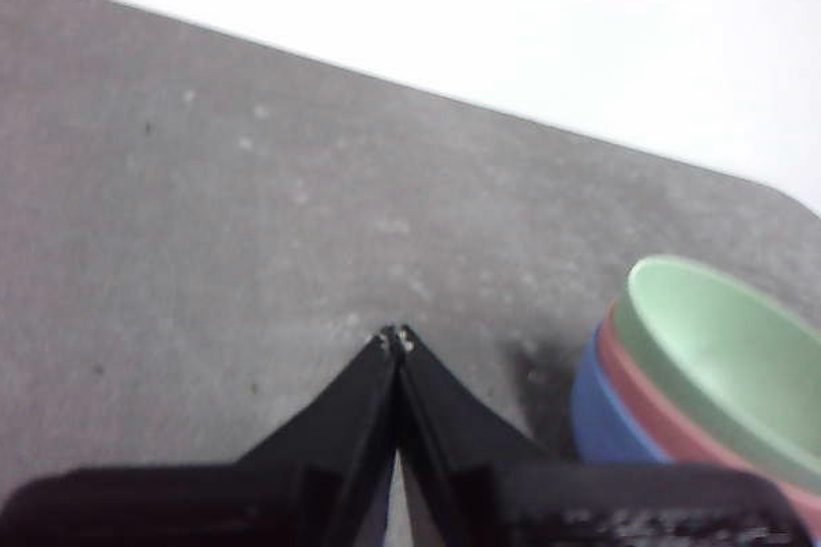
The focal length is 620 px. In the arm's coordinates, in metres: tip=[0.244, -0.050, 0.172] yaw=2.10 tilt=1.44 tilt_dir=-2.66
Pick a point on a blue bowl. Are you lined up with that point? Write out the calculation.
Blue bowl: at (607, 434)
Spot straight below the gripper: below the picture
Offset right in the picture ≈ 0.147 m
Offset up in the picture ≈ 0.112 m
Picture right, in the arm's axes = (cos(yaw), sin(yaw)) = (cos(2.10), sin(2.10)) = (-0.505, 0.863)
Picture up, in the arm's axes = (-sin(yaw), cos(yaw)) = (-0.863, -0.505)
Move = offset right · picture right + offset up · picture up = 0.147 · (-0.505, 0.863) + 0.112 · (-0.863, -0.505) = (-0.171, 0.070) m
Goal = tip + move = (0.244, -0.050) + (-0.171, 0.070) = (0.073, 0.020) m
Length of the move = √((-0.171)² + 0.070²) = 0.185 m
Lined up (within 0.02 m)? 0.185 ≥ 0.02, so no
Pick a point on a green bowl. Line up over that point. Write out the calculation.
Green bowl: at (726, 353)
Spot straight below the gripper: below the picture
Offset right in the picture ≈ 0.246 m
Offset up in the picture ≈ 0.193 m
Picture right, in the arm's axes = (cos(yaw), sin(yaw)) = (cos(2.10), sin(2.10)) = (-0.505, 0.863)
Picture up, in the arm's axes = (-sin(yaw), cos(yaw)) = (-0.863, -0.505)
Move = offset right · picture right + offset up · picture up = 0.246 · (-0.505, 0.863) + 0.193 · (-0.863, -0.505) = (-0.291, 0.115) m
Goal = tip + move = (0.244, -0.050) + (-0.291, 0.115) = (-0.047, 0.065) m
Length of the move = √((-0.291)² + 0.115²) = 0.313 m
Lined up before the move (within 0.02 m)? 0.313 ≥ 0.02, so no
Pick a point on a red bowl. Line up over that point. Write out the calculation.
Red bowl: at (680, 437)
Spot straight below the gripper: below the picture
Offset right in the picture ≈ 0.157 m
Offset up in the picture ≈ 0.088 m
Picture right, in the arm's axes = (cos(yaw), sin(yaw)) = (cos(2.10), sin(2.10)) = (-0.505, 0.863)
Picture up, in the arm's axes = (-sin(yaw), cos(yaw)) = (-0.863, -0.505)
Move = offset right · picture right + offset up · picture up = 0.157 · (-0.505, 0.863) + 0.088 · (-0.863, -0.505) = (-0.155, 0.091) m
Goal = tip + move = (0.244, -0.050) + (-0.155, 0.091) = (0.089, 0.041) m
Length of the move = √((-0.155)² + 0.091²) = 0.180 m
Lined up before the move (within 0.02 m)? 0.180 ≥ 0.02, so no
